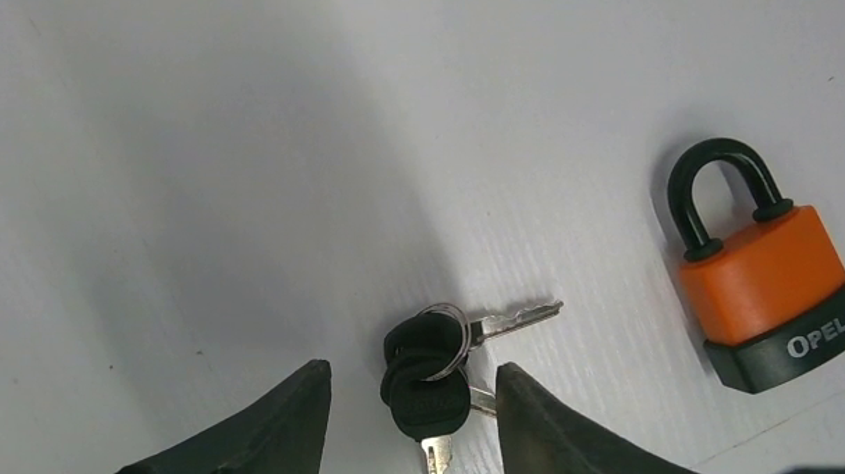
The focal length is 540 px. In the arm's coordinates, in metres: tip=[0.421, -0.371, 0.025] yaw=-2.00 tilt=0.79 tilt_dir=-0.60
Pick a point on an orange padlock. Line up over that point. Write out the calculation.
Orange padlock: pixel (769, 292)
Going straight down, the gripper lands at: (409, 373)
Error right in the image ≈ 0.101 m
Error up in the image ≈ 0.022 m
Image right, in the arm's axes = (cos(yaw), sin(yaw)) = (cos(-2.00), sin(-2.00)) = (-0.416, -0.909)
Image up, in the arm's axes = (-sin(yaw), cos(yaw)) = (0.909, -0.416)
Move = error right * image right + error up * image up = 0.101 * (-0.416, -0.909) + 0.022 * (0.909, -0.416) = (-0.022, -0.101) m
Goal = tip + move = (0.421, -0.371) + (-0.022, -0.101) = (0.399, -0.472) m
Distance to move = sqrt((-0.022)^2 + (-0.101)^2) = 0.103 m
Already lined up (within 0.02 m)? 0.103 >= 0.02, so no
